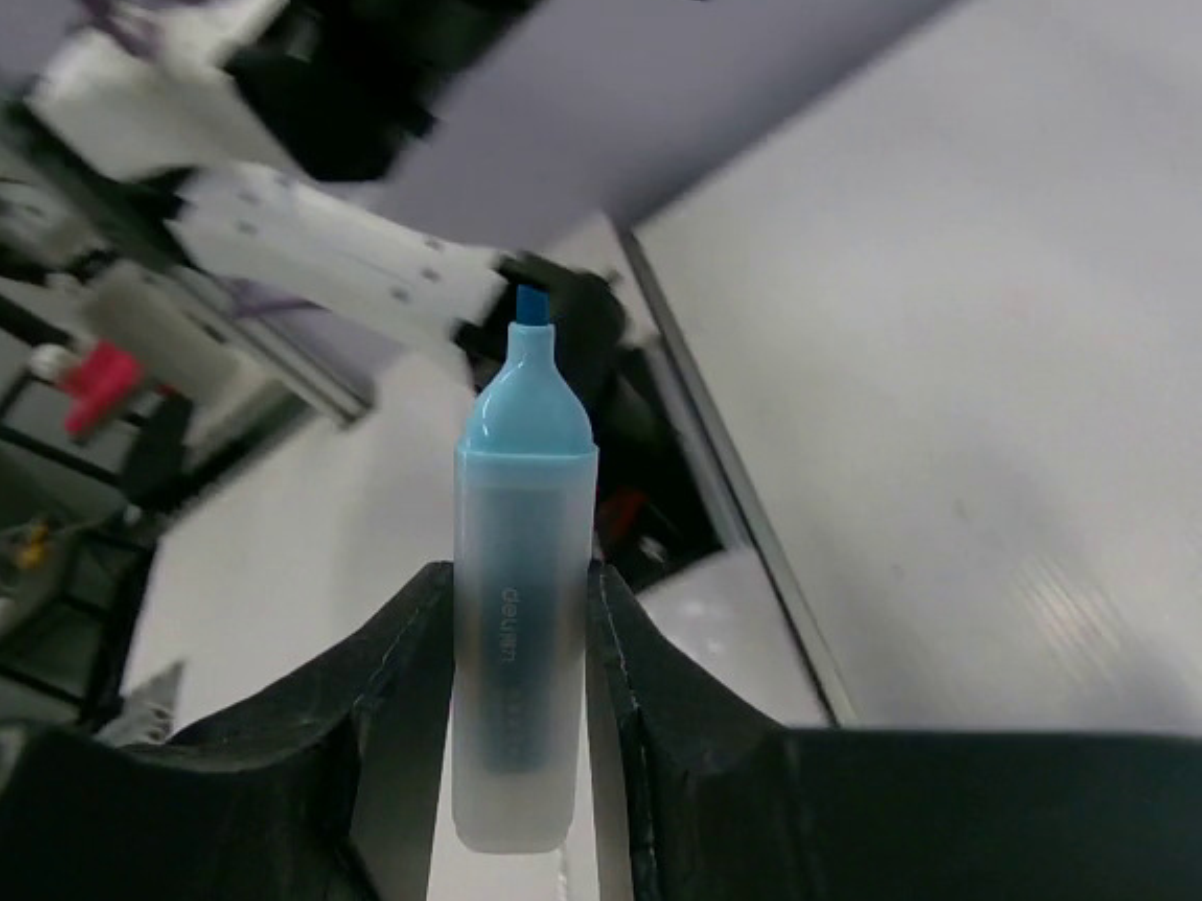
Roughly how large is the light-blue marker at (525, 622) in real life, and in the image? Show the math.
True size ≈ 10.1 cm
Endpoints: (523, 852), (528, 287)
Size in pixels = √((528 - 523)² + (852 - 287)²) = 565 px
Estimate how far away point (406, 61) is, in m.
0.259
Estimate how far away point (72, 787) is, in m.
0.036
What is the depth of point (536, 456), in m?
0.129
